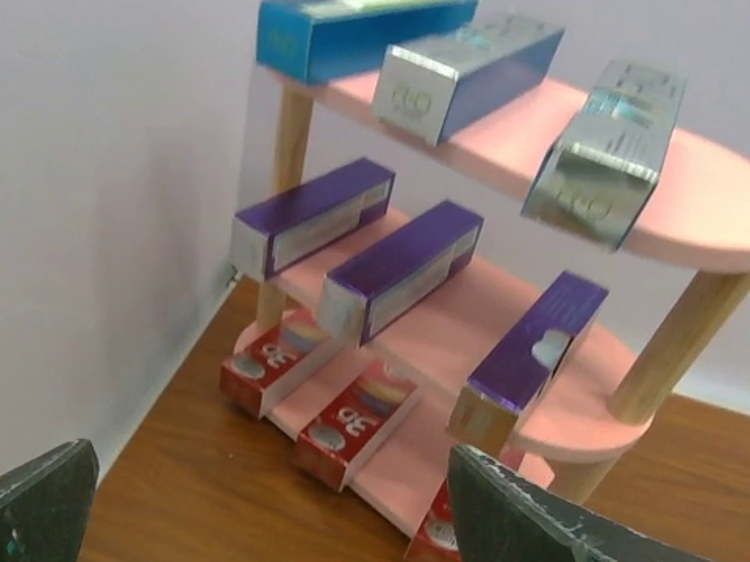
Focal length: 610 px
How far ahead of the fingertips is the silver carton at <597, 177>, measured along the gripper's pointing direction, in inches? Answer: Around 6.3 inches
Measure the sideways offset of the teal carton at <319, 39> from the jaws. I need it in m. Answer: Right: 0.020 meters
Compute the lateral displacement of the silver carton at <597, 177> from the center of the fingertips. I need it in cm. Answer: Right: 14.1 centimeters
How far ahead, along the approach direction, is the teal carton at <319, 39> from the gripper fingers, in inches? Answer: Around 12.4 inches
